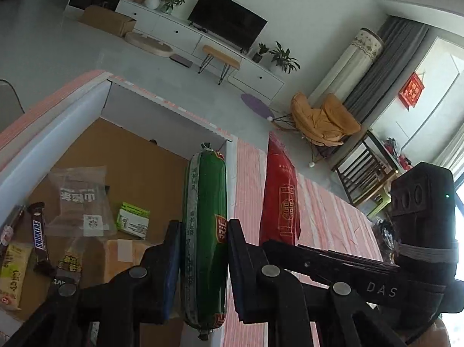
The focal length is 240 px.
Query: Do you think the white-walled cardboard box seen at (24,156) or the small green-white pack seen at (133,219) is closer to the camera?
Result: the white-walled cardboard box
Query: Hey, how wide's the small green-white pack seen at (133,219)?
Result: 5.4 centimeters
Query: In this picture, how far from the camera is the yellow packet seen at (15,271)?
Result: 20.8 centimeters
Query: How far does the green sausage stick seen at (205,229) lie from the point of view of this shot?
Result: 9.7 centimeters
